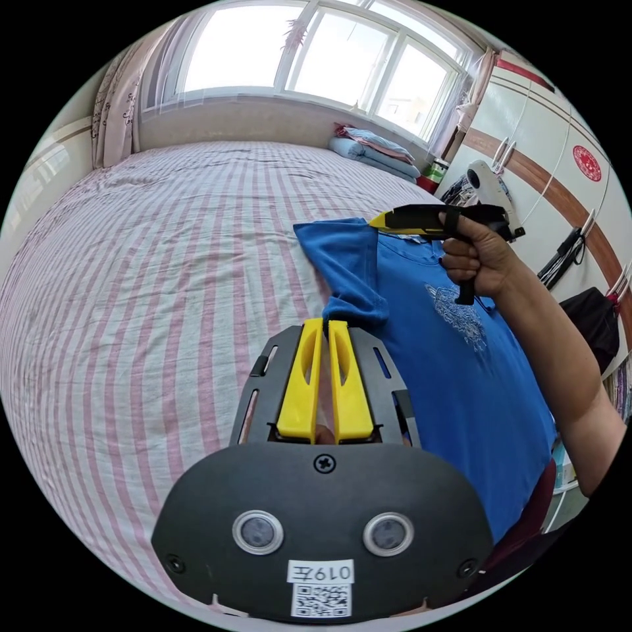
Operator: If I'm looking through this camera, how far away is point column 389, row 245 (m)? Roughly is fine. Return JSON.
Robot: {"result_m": 0.42}
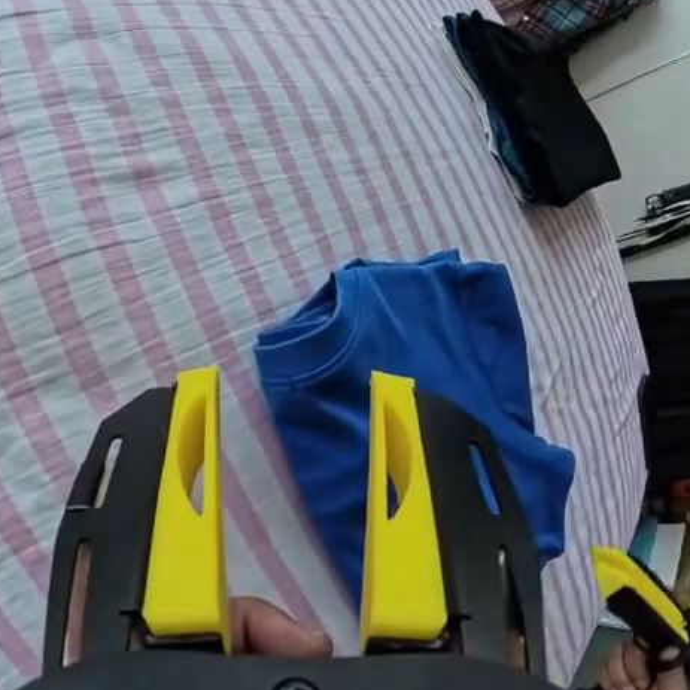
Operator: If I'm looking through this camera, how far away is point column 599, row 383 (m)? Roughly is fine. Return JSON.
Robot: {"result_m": 0.65}
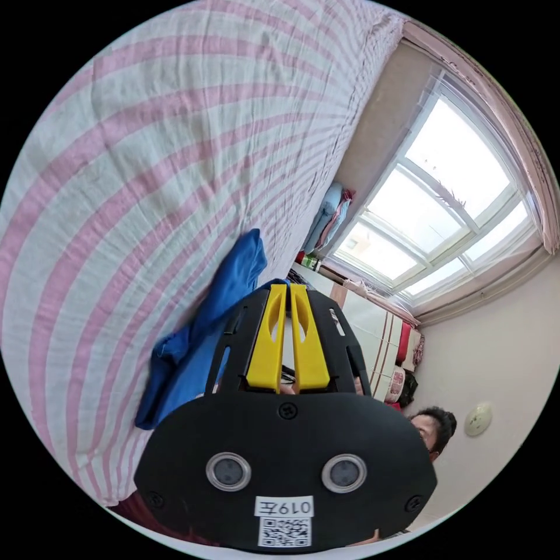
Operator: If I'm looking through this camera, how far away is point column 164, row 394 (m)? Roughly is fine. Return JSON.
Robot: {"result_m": 0.14}
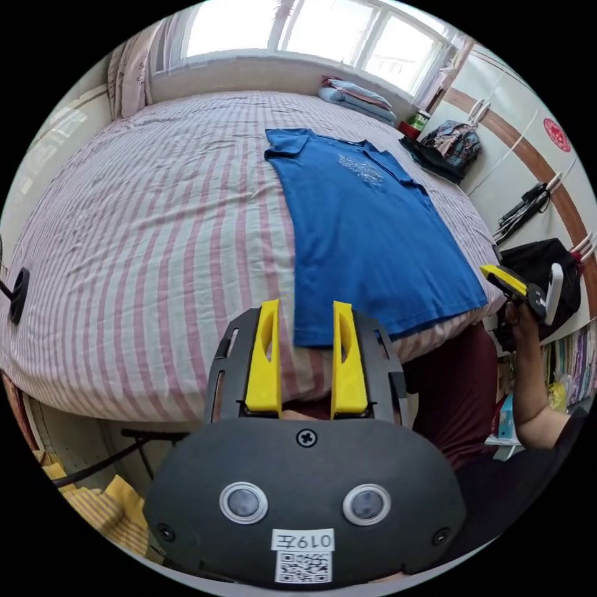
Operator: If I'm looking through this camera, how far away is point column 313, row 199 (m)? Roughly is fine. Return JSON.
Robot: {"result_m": 0.36}
